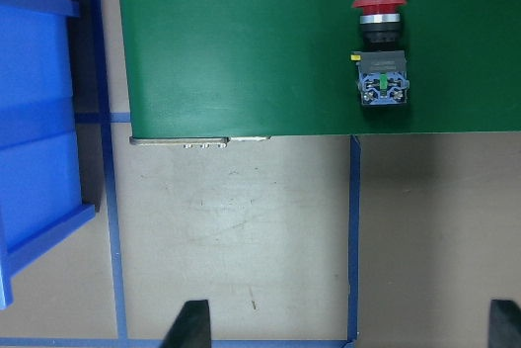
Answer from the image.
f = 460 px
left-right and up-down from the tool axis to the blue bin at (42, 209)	244 millimetres left, 22 millimetres down
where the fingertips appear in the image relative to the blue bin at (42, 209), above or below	below
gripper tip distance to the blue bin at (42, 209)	329 millimetres
